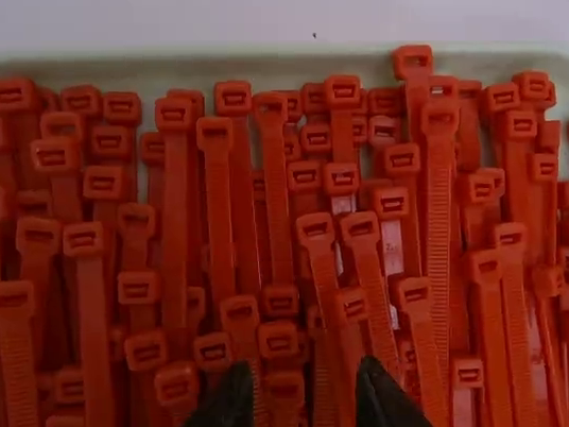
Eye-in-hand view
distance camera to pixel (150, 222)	4 inches
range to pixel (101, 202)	4 inches
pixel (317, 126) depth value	4 inches
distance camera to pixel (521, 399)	4 inches
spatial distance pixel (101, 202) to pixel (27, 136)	1 inch
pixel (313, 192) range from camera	4 inches
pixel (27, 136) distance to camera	4 inches
